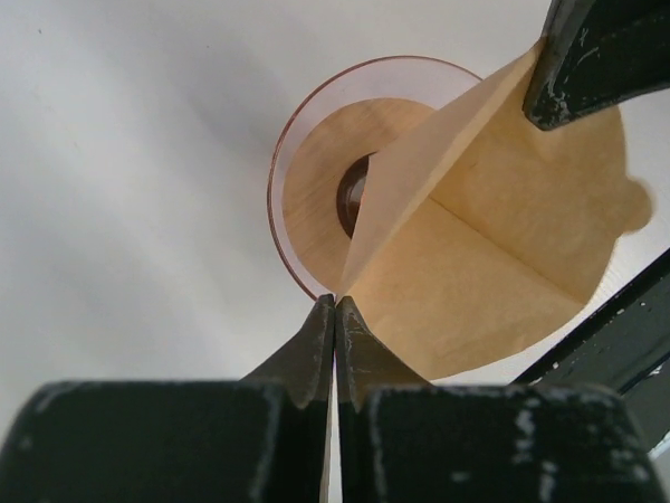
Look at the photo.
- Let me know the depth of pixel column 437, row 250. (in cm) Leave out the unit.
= 17.7
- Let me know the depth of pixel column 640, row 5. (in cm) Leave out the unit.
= 9.7
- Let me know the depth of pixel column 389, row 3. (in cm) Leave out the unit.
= 37.8
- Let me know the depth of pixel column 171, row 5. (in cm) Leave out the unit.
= 38.4
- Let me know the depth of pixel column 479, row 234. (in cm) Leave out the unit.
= 17.7
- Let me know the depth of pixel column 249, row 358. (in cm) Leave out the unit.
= 40.3
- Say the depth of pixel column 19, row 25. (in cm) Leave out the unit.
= 39.0
